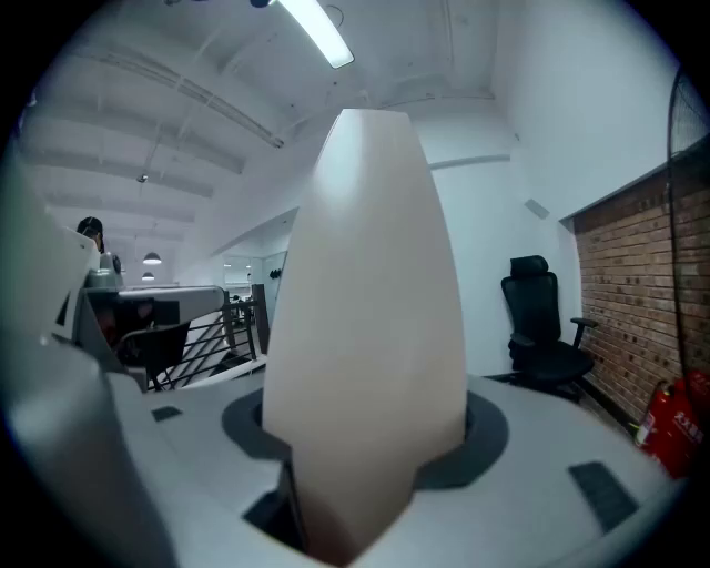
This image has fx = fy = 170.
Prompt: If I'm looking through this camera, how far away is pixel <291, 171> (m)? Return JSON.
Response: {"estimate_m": 2.06}

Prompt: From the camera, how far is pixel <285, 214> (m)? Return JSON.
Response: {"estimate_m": 2.14}

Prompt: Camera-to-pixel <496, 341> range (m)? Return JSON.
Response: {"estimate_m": 1.22}

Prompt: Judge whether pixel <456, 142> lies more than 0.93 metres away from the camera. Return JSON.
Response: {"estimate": true}

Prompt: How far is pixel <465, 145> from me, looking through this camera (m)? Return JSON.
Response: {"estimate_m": 1.20}

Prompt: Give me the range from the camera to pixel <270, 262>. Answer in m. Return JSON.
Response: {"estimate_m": 5.20}

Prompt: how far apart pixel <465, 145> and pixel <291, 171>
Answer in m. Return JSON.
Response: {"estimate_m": 2.20}

